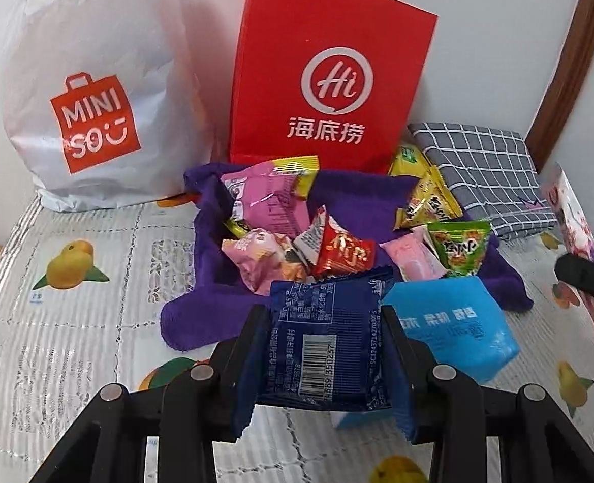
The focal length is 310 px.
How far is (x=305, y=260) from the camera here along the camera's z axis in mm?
254

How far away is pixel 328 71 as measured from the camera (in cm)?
31.1

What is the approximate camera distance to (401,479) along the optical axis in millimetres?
161

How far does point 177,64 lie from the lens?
254mm

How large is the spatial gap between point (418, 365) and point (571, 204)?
148mm

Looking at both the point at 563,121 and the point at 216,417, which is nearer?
the point at 216,417

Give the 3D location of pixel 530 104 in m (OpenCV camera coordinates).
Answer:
(0.533, -0.316, 0.521)

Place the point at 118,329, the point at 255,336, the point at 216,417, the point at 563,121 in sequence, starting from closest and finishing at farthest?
1. the point at 216,417
2. the point at 255,336
3. the point at 118,329
4. the point at 563,121

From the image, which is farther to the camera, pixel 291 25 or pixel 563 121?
pixel 563 121

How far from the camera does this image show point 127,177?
0.983 feet

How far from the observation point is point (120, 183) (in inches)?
11.93

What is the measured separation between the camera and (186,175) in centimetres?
33.6

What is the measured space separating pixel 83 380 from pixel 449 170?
20.12 inches

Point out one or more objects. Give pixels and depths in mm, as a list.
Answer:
- bed (72, 338): 199 mm

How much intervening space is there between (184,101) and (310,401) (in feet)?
0.988

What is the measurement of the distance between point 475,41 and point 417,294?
494mm

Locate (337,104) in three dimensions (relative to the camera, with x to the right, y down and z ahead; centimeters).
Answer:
(4.5, -16.0, 34.1)

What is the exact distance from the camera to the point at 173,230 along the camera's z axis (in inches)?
12.35
